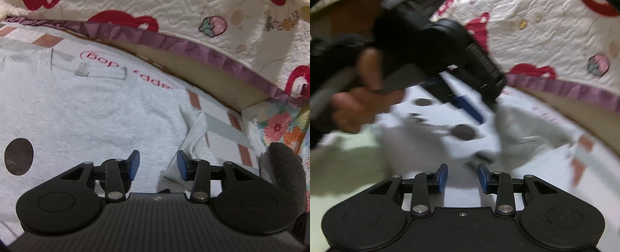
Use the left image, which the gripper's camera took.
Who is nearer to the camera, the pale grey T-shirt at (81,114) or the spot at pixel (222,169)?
the spot at pixel (222,169)
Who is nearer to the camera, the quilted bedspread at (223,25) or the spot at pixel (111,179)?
the spot at pixel (111,179)
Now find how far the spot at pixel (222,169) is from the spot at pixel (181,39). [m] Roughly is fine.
0.35 meters
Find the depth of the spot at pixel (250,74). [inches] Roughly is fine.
15 inches
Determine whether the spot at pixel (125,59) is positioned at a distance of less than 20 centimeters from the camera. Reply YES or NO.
NO
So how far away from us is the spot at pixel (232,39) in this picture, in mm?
308 millimeters
